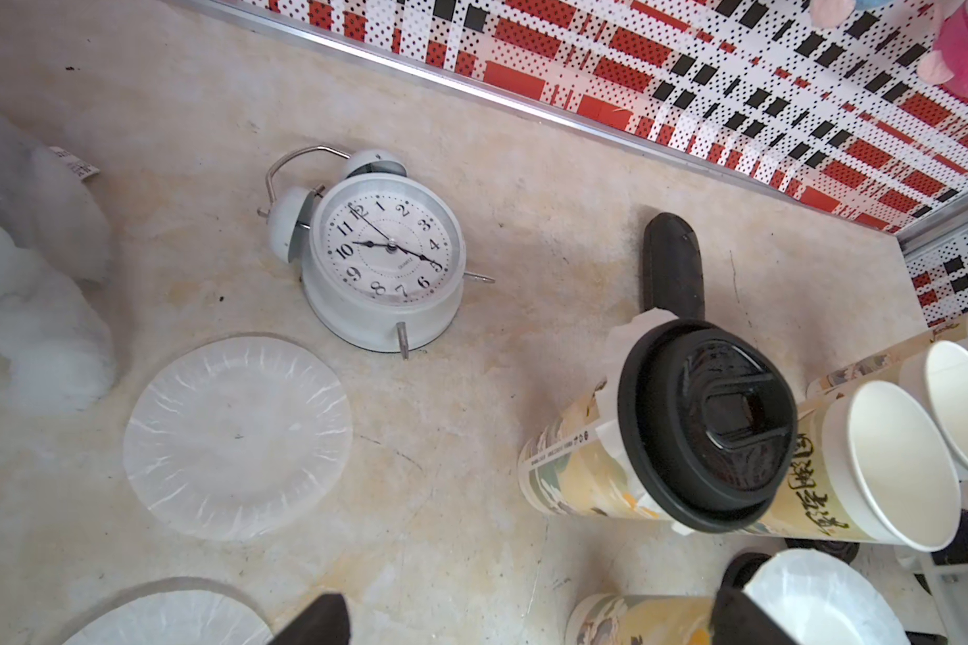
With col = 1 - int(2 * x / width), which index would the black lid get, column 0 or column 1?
column 0
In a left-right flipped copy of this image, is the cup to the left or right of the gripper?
left
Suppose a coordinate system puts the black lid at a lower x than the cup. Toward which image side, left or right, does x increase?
right
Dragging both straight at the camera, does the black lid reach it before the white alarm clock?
yes
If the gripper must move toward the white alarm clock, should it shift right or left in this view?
left
